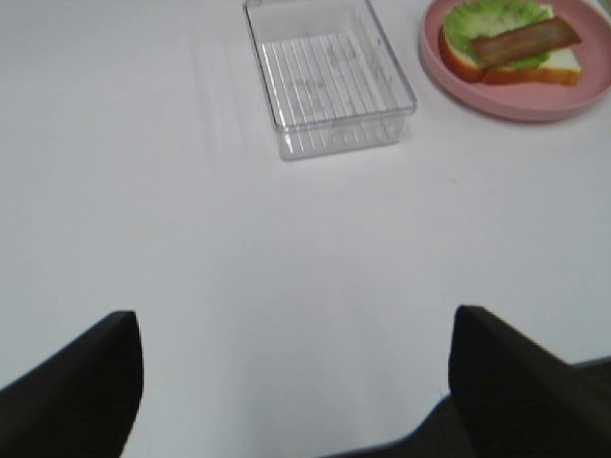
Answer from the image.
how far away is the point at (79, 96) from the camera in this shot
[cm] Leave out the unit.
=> 51.8
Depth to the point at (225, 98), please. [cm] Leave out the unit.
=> 52.5
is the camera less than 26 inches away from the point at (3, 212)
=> Yes
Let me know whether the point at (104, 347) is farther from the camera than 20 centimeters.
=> No
